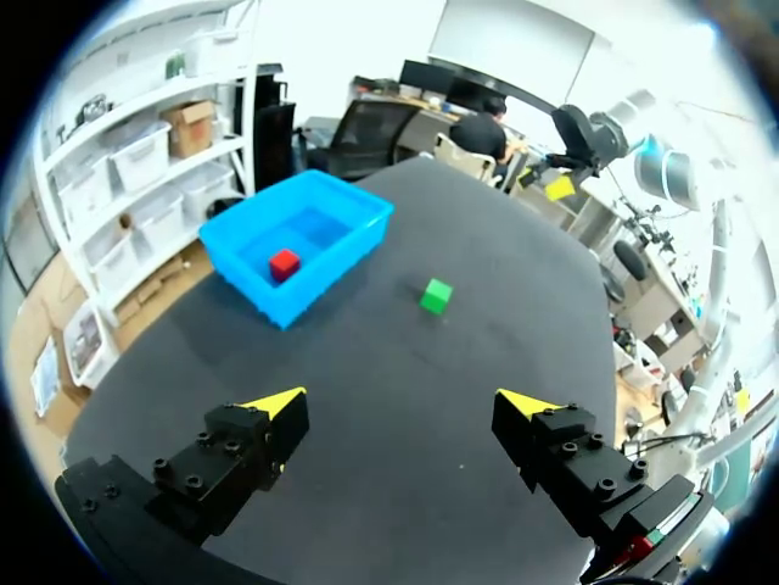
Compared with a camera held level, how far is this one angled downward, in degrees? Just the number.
48
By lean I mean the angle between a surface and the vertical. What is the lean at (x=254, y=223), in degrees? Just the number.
5
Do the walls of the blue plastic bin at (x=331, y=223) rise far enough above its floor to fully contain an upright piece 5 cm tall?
Yes.
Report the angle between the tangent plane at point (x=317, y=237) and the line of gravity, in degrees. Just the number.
89
